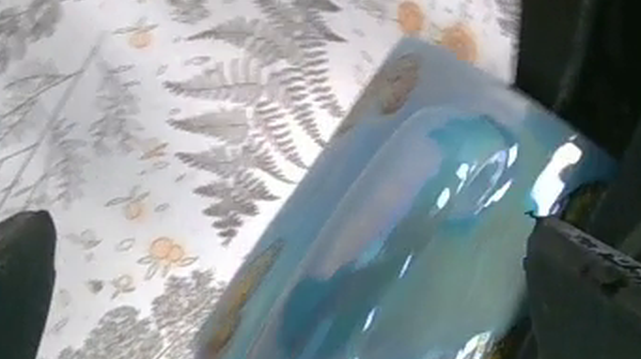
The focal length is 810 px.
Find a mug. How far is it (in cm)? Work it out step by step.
Pixel: (371, 303)
Edges: (284, 205), (503, 358)
Size in pixels = sqrt((503 - 284)^2 + (358 - 205)^2) = 267 px
True size: about 6.7 cm
Depth = focal length * true size / size in pixels = 810 * 6.7 / 267 = 20.3 cm
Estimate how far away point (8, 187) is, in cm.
37.9
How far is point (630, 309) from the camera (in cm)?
10.1
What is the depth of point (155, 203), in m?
0.410
